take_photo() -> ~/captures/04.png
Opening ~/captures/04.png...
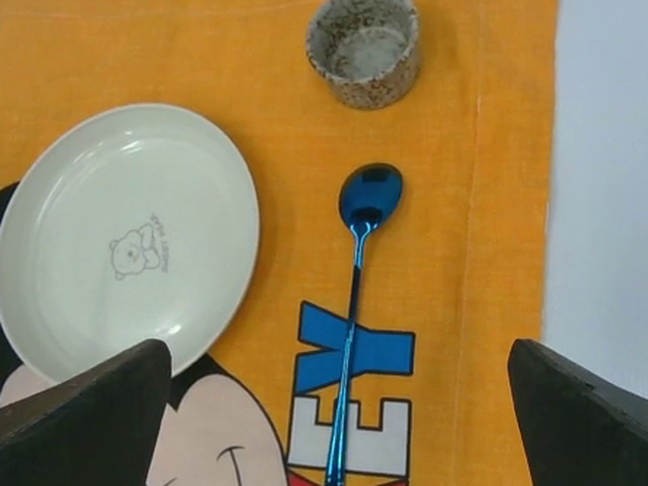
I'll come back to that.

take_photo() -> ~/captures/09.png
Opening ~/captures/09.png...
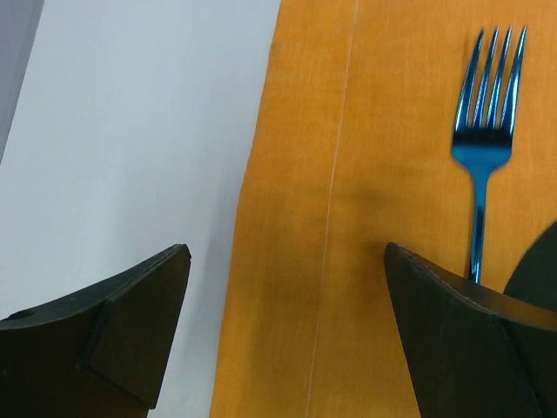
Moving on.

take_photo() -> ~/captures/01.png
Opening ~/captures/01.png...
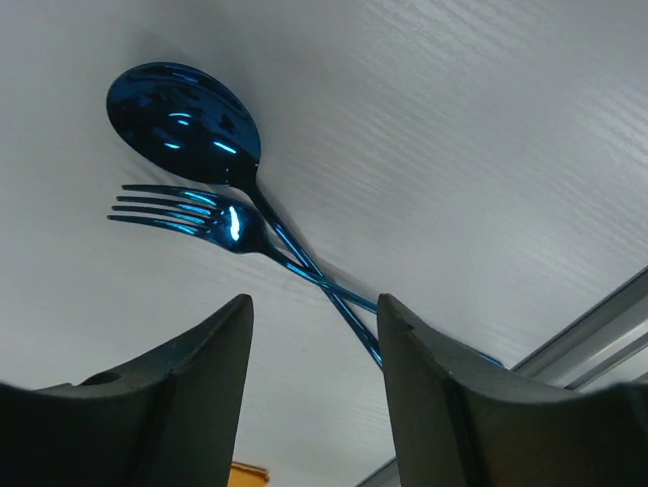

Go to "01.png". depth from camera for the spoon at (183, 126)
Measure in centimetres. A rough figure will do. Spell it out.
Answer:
twelve centimetres
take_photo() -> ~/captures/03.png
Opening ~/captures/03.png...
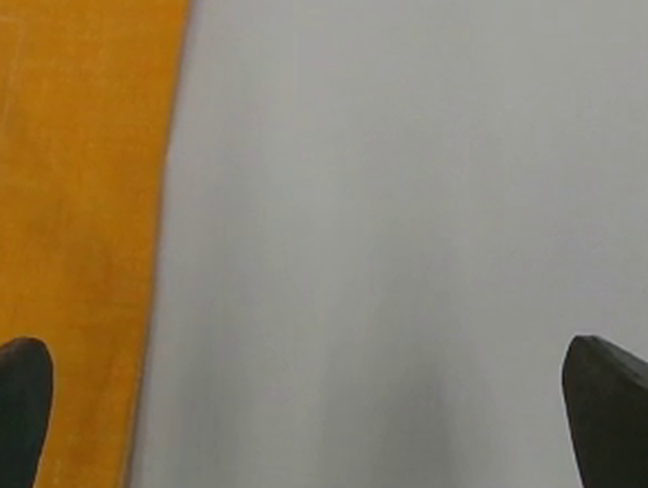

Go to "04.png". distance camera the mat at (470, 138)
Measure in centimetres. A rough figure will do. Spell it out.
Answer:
thirty-six centimetres
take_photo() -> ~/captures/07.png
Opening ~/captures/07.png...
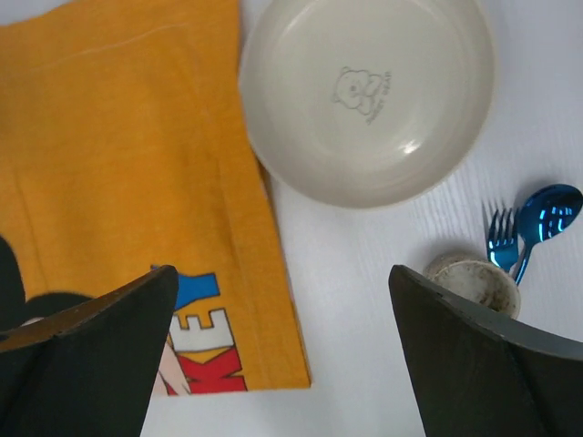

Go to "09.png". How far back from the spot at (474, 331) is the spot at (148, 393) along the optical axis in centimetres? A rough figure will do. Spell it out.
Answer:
three centimetres
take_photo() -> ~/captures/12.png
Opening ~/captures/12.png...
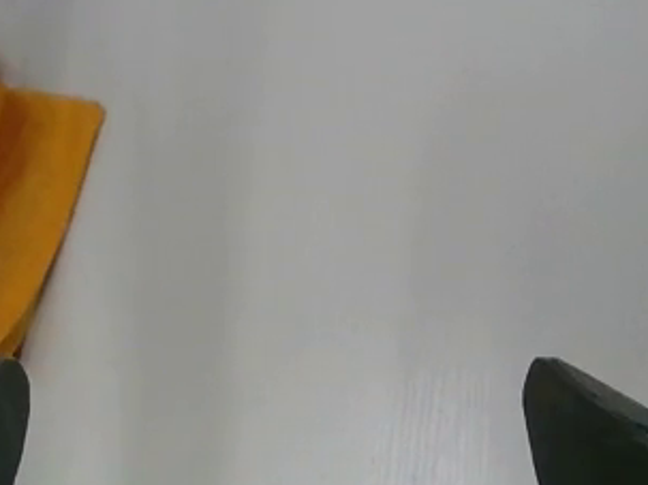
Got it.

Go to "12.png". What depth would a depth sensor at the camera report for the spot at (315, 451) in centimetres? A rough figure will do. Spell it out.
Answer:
forty-two centimetres
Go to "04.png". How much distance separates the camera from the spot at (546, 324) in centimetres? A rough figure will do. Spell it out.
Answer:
thirty-one centimetres
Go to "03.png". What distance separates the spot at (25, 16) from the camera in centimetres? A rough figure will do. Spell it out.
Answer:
twenty-six centimetres
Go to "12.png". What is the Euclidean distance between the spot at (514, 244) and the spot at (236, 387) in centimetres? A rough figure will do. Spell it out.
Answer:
seventeen centimetres
